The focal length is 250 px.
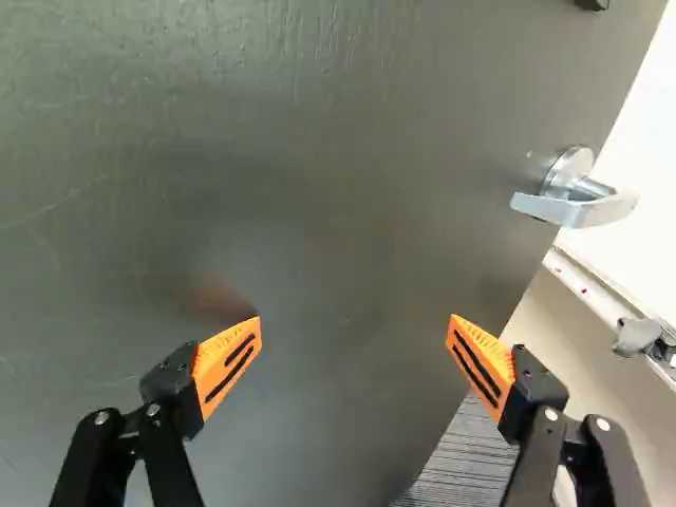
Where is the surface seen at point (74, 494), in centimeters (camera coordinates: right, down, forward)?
(-8.5, 7.2, 7.3)

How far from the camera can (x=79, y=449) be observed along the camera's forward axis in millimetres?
87

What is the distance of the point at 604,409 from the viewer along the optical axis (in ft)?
2.380

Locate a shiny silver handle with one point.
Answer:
[576,202]

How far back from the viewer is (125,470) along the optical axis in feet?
0.332

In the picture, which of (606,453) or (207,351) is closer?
(606,453)

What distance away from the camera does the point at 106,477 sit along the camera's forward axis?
0.286ft

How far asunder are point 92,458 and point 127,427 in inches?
0.69

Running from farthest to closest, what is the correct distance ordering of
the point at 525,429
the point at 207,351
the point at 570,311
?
1. the point at 570,311
2. the point at 207,351
3. the point at 525,429

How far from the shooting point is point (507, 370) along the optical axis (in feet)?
0.405

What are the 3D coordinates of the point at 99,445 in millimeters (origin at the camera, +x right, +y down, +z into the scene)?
(-90, 66, 89)

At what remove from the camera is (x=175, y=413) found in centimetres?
10.6

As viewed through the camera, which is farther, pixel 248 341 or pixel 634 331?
pixel 634 331

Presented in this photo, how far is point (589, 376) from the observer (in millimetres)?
789

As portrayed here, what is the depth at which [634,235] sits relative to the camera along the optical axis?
637 millimetres

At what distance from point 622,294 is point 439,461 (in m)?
0.767

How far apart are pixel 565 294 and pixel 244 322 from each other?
115.7cm

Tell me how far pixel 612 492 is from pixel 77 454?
7.14 inches
